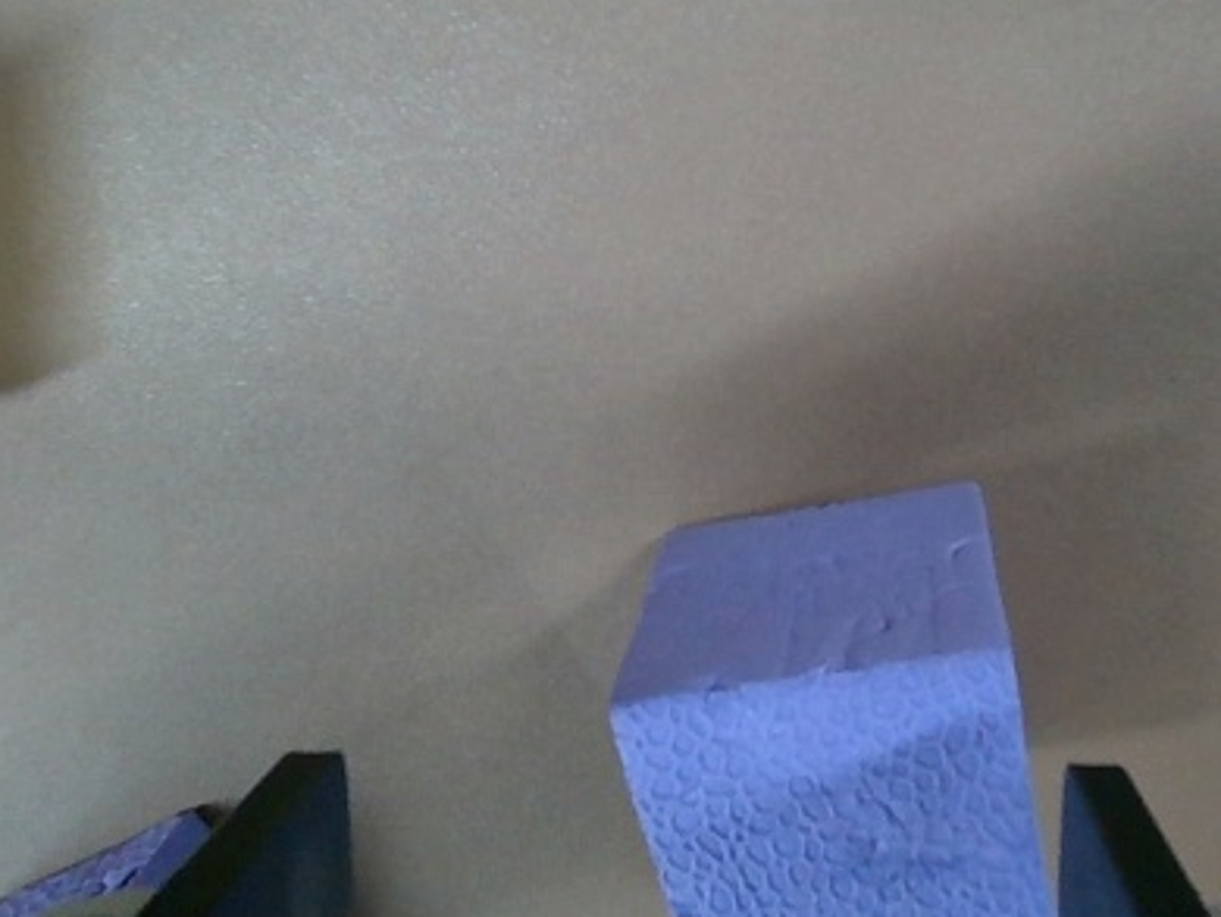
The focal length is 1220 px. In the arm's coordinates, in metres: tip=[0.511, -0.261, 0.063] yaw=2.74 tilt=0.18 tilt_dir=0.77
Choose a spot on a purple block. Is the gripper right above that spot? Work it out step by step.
Purple block: pixel (837, 749)
Spot straight below the gripper: (717, 776)
Gap right in the picture ≈ 0.017 m
Gap up in the picture ≈ 0.005 m
Picture right, in the arm's axes = (cos(yaw), sin(yaw)) = (cos(2.74), sin(2.74)) = (-0.920, 0.391)
Picture up, in the arm's axes = (-sin(yaw), cos(yaw)) = (-0.391, -0.920)
Move = gap right × picture right + gap up × picture up = 0.017 × (-0.920, 0.391) + 0.005 × (-0.391, -0.920) = (-0.018, 0.002) m
Goal = tip + move = (0.511, -0.261) + (-0.018, 0.002) = (0.493, -0.259) m
Distance to move = √((-0.018)² + 0.002²) = 0.018 m
Lined up (within 0.02 m)? 0.018 < 0.02, so yes
